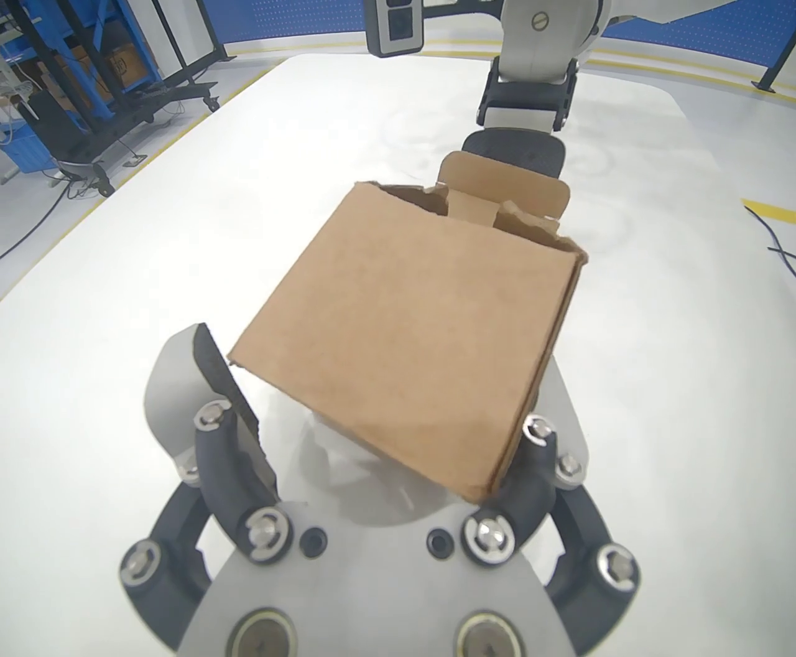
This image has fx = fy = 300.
**Planning a pinch grasp: is the carton at (409, 336) narrower than the 20 cm finger gap?**
Yes.

